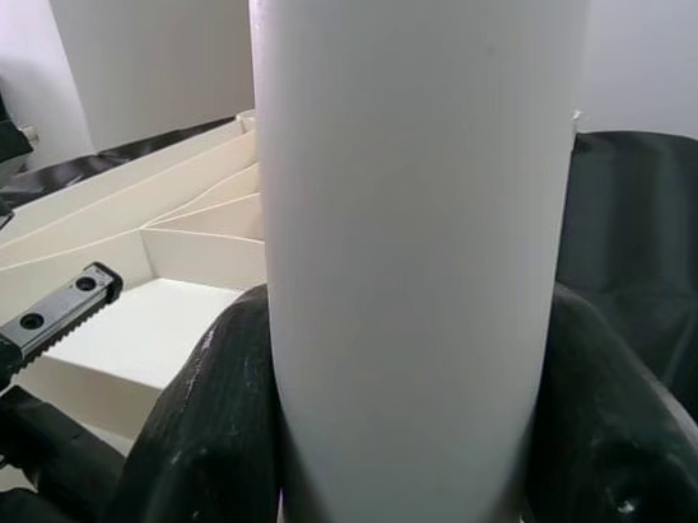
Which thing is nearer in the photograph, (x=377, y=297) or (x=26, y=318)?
(x=377, y=297)

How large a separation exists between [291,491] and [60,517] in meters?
0.101

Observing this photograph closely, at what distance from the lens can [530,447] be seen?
6.5cm

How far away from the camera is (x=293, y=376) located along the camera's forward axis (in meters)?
0.061

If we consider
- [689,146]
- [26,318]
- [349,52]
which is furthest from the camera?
[689,146]

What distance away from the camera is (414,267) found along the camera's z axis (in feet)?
0.179

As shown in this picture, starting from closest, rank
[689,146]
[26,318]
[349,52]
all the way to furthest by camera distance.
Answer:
[349,52] < [26,318] < [689,146]

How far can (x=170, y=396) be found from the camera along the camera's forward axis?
2.40 inches

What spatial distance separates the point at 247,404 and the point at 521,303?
3.3 centimetres

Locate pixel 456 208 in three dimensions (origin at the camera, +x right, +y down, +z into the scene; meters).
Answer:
(0.011, -0.006, 0.054)

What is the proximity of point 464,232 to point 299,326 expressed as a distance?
0.021 m

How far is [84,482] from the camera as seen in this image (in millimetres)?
140

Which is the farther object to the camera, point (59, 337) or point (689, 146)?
point (689, 146)

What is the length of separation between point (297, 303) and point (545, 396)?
33 millimetres

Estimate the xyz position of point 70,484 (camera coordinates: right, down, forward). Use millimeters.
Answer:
(-76, 61, 139)

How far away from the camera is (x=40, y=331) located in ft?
0.482

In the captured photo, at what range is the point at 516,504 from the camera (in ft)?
0.219

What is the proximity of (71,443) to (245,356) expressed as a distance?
11.3 centimetres

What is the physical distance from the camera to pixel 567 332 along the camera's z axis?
6.5cm

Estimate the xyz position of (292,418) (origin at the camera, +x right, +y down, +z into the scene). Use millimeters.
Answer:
(-7, 19, 63)

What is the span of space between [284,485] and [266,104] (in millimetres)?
48

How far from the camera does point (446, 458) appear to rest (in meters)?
0.060

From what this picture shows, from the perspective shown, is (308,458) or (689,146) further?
(689,146)
